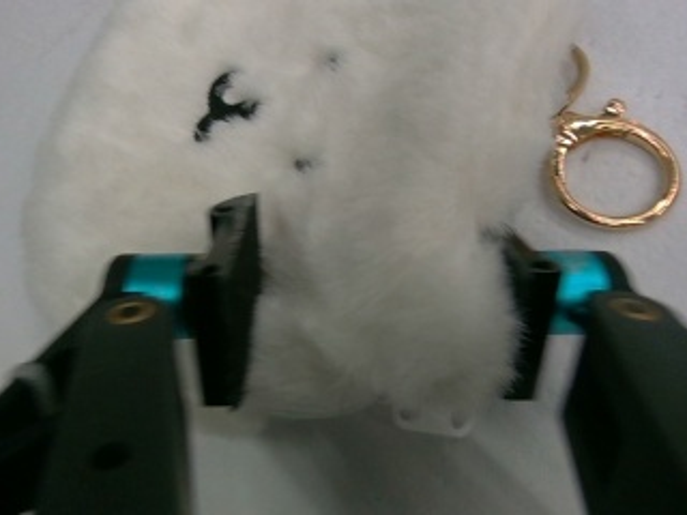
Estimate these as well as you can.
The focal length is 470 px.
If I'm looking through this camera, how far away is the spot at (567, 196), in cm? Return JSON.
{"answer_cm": 10.8}
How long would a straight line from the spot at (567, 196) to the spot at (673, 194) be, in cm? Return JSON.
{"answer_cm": 2.1}
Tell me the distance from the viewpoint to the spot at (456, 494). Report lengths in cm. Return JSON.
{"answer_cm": 9.7}
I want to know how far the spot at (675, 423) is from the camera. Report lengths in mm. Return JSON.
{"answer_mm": 56}
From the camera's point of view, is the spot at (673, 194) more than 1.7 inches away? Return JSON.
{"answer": true}
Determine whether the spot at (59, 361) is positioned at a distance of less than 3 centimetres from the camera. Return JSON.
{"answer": false}
